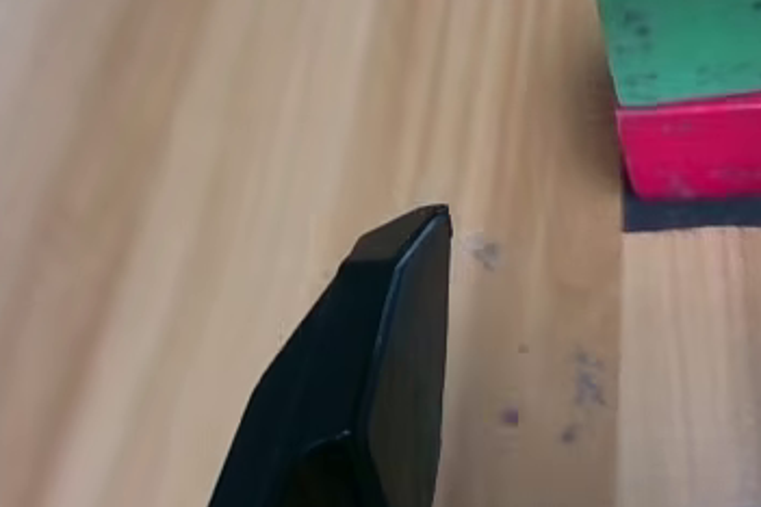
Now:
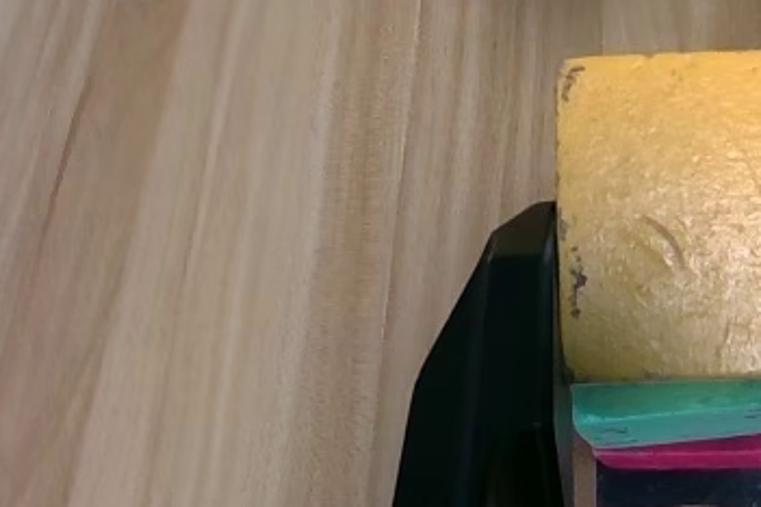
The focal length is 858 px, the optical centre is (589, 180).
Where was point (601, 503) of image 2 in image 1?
[626, 226]
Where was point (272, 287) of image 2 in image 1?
[325, 69]
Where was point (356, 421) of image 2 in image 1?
[398, 170]
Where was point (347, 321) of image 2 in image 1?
[393, 92]
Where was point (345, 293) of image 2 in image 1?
[392, 71]
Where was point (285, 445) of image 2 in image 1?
[330, 191]
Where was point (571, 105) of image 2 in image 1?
moved
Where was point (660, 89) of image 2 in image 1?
moved
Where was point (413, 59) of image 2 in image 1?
out of view
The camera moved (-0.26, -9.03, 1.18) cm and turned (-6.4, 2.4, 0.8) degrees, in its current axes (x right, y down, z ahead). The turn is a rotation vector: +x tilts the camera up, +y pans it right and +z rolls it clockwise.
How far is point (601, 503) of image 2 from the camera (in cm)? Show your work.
Same point in image 1: (626, 226)
Lens distortion: small
Corrected for the turn = (626, 226) rotated by (6.4, -2.4, -0.8) degrees = (590, 130)
Parallax in y = 130 - 503 = -373 px
Pixels from centre = 130 - 180 = -50 px
Depth = (focal length · move down - pixels from centre · move ahead) / parallax = (858 · (-9.03) - (-50) · 1.18) / (-373) = (-7747.74 - (-59)) / (-373) = -7688.74 / (-373) = 20.6 cm
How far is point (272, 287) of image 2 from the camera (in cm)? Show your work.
Same point in image 1: (325, 69)
Lens distortion: small
Corrected for the turn = (325, 69) rotated by (6.4, -2.4, -0.8) degrees = (277, -28)
Parallax in y = -28 - 287 = -315 px
Pixels from centre = -28 - 180 = -208 px
Depth = (focal length · move down - pixels from centre · move ahead) / parallax = (858 · (-9.03) - (-208) · 1.18) / (-315) = (-7747.74 - (-245.44)) / (-315) = -7502.3 / (-315) = 23.8 cm
